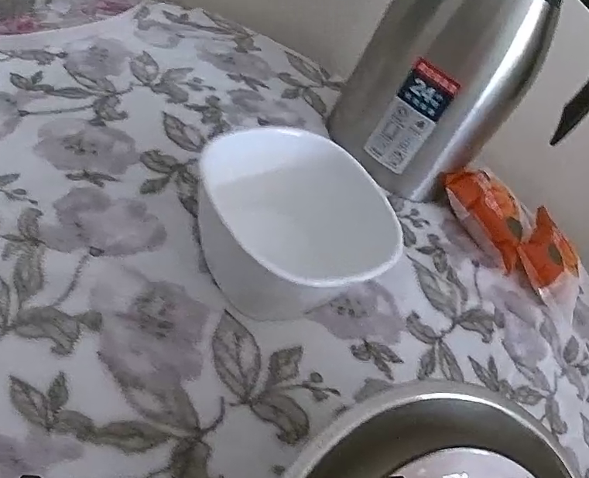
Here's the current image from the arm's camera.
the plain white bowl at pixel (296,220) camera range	32.5 cm.
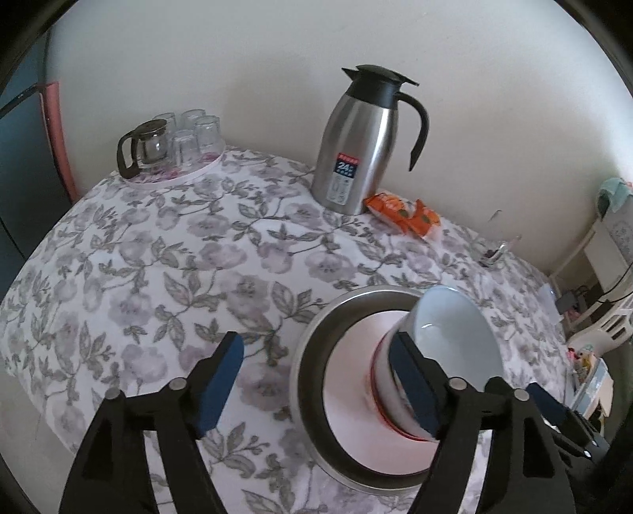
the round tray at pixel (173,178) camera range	42.0 cm.
